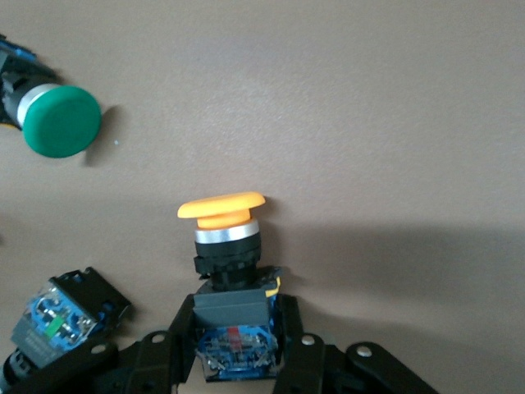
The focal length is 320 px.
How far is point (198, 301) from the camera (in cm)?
13.0
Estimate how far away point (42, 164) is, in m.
0.181
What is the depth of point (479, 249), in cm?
13.9
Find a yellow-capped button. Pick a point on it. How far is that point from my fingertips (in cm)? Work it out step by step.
Where the fingertips would meet: pixel (243, 313), depth ≈ 16.4 cm
Yellow-capped button: pixel (225, 211), depth ≈ 12.8 cm
Forward = object depth - fingertip depth = 12.8 - 16.4 = -3.6 cm
Right of the fingertips ≈ -0.5 cm
Down from the fingertips ≈ -5.5 cm
Total distance = √(forward² + right² + down²) = √((-3.6)² + (-0.5)² + (-5.5)²) = 6.6 cm
